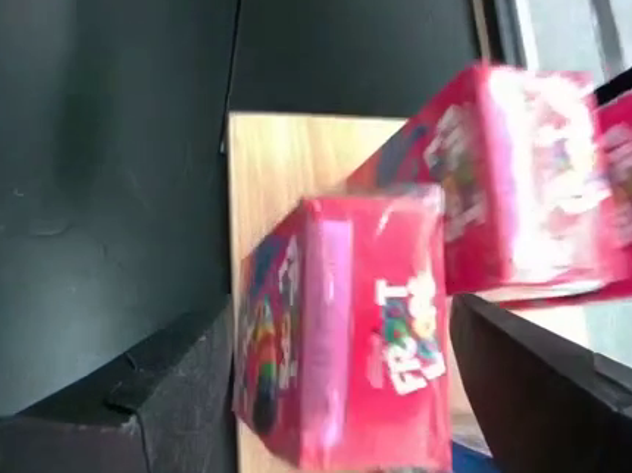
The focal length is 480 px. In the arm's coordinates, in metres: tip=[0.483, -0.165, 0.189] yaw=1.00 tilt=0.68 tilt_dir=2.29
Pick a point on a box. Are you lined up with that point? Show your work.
Box: pixel (322, 262)
Going straight down, the gripper lands at: (355, 320)
Error right in the image ≈ -0.008 m
Error up in the image ≈ 0.013 m
Image right, in the arm's axes = (cos(yaw), sin(yaw)) = (cos(1.00), sin(1.00)) = (0.540, 0.841)
Image up, in the arm's axes = (-sin(yaw), cos(yaw)) = (-0.841, 0.540)
Move = error right · image right + error up · image up = -0.008 · (0.540, 0.841) + 0.013 · (-0.841, 0.540) = (-0.015, 0.000) m
Goal = tip + move = (0.483, -0.165) + (-0.015, 0.000) = (0.468, -0.165) m
Distance to move = √((-0.015)² + 0.000²) = 0.015 m
Lined up (within 0.02 m)? 0.015 < 0.02, so yes
